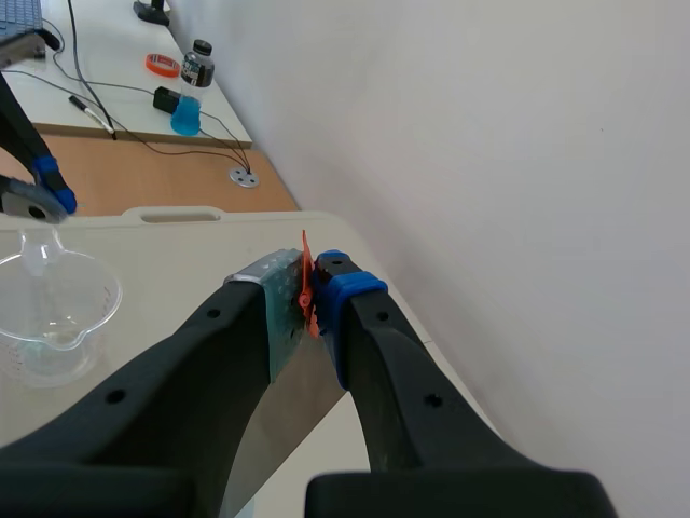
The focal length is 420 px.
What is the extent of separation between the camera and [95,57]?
1085 mm

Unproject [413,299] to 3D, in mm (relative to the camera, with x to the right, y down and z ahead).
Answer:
(117, 81, 802)

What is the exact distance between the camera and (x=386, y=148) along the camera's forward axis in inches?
31.87

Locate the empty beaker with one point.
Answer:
(49, 313)

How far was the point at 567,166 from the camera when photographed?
56.6 centimetres

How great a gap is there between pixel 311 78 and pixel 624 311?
777 millimetres

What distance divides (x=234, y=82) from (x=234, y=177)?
0.394 metres

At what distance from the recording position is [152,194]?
85.3cm

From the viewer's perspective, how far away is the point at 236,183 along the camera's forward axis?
0.996 m

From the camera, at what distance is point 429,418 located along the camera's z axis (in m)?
0.062

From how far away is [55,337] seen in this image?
1.220 feet

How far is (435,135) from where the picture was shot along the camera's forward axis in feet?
2.368

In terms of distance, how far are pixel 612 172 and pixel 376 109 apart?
44.2cm

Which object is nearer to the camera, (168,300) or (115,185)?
(168,300)

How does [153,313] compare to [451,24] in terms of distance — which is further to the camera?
[451,24]

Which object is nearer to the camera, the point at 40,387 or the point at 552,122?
the point at 40,387

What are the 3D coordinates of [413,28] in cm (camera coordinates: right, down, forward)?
(10.7, -39.6, 72.9)

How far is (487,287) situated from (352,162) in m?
0.390
